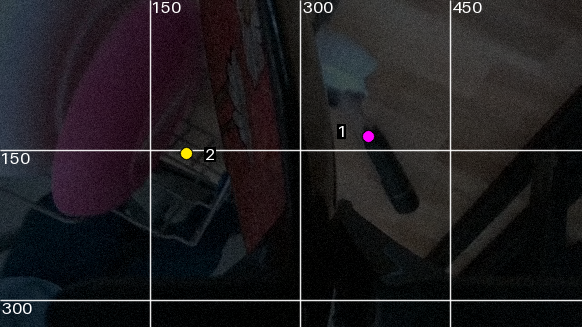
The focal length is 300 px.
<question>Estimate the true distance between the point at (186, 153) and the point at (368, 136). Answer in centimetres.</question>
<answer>About 24.4cm apart.</answer>
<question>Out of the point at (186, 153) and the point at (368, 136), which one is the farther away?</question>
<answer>The point at (186, 153) is more distant.</answer>
